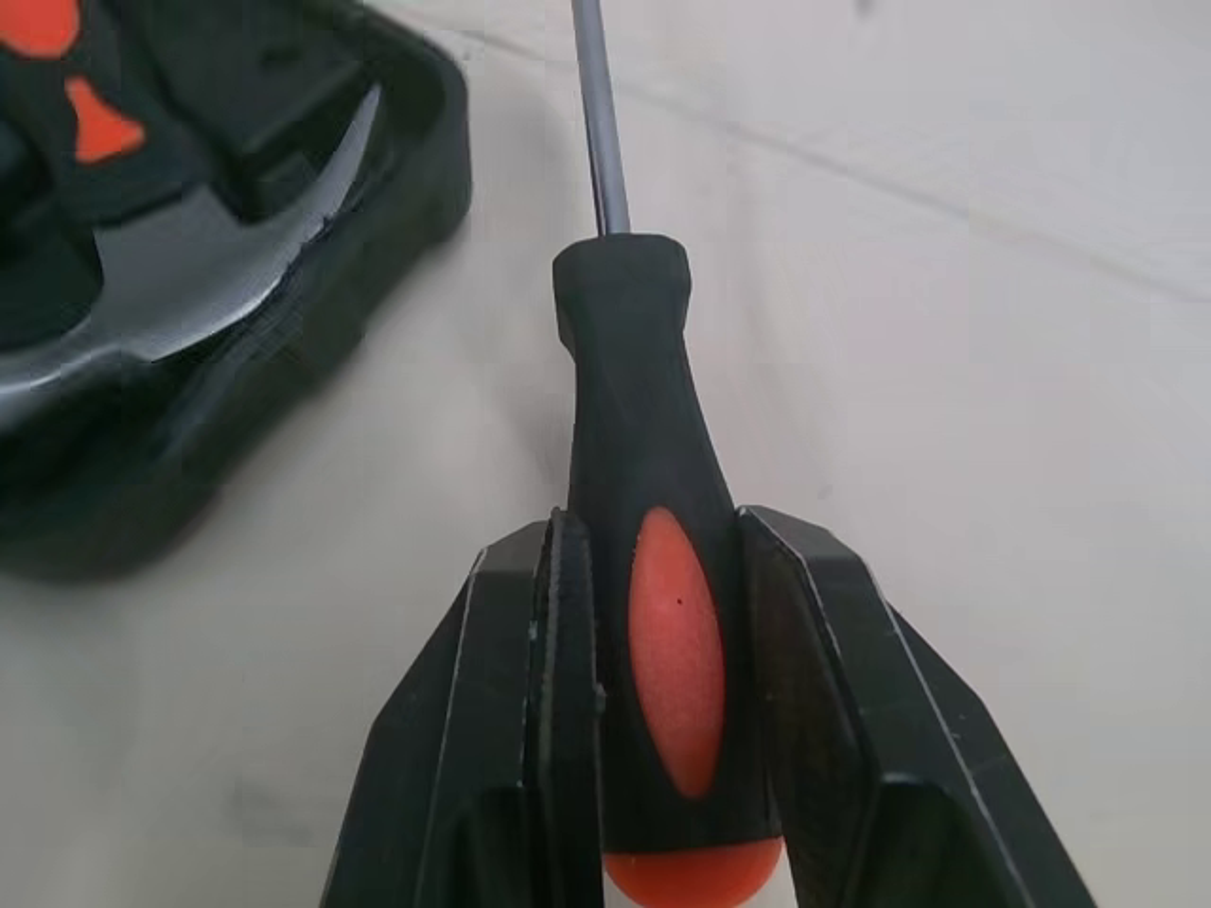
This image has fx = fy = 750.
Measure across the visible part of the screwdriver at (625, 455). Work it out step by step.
Real size ≈ 1.9 cm
Endpoints: (571, 461), (712, 448)
Apparent size = √((712 - 571)² + (461 - 448)²) = 142 px
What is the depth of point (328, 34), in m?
0.179
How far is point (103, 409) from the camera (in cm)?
12.8
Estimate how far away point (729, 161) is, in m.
0.211
